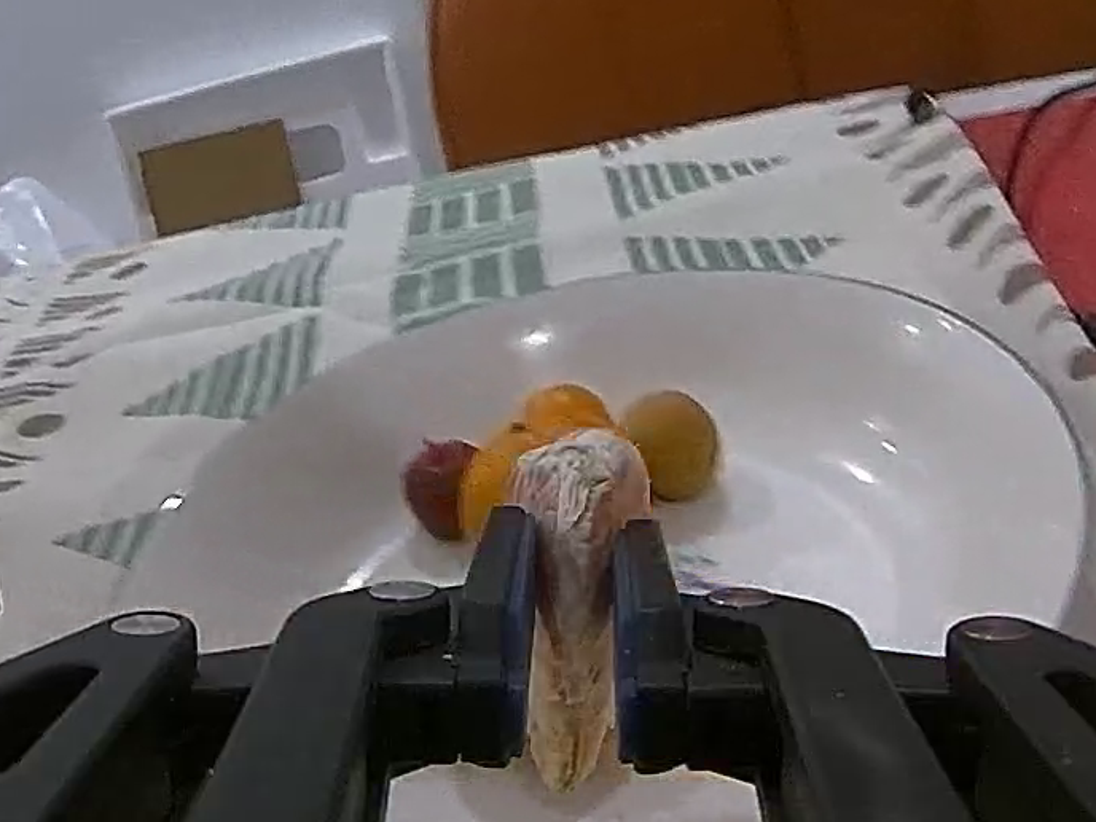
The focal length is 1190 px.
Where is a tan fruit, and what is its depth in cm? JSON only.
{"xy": [688, 443], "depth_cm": 28.0}
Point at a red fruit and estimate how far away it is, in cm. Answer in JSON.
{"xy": [432, 480], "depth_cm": 29.1}
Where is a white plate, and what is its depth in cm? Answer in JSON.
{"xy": [900, 480], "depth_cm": 26.0}
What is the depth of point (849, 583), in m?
0.246
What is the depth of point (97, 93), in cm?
174.1
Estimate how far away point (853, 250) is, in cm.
39.3
